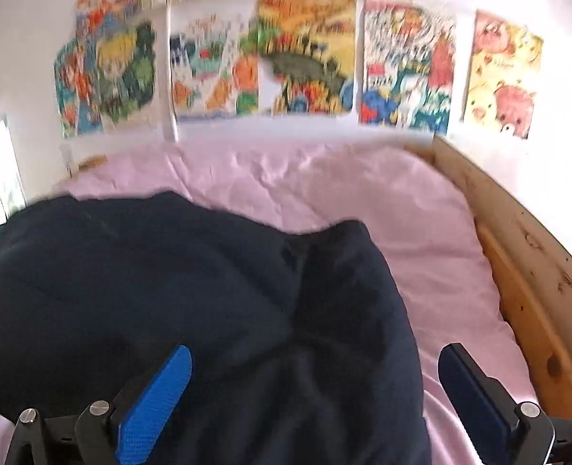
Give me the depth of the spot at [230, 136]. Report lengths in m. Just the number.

0.830

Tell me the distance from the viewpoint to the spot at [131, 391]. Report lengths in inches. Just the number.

2.9

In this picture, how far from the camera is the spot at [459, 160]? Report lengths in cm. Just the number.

56.3

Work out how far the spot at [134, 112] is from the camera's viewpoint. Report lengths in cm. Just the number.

81.5

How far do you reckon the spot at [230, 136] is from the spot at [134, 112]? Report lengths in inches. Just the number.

13.5

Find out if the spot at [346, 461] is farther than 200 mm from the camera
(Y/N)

N

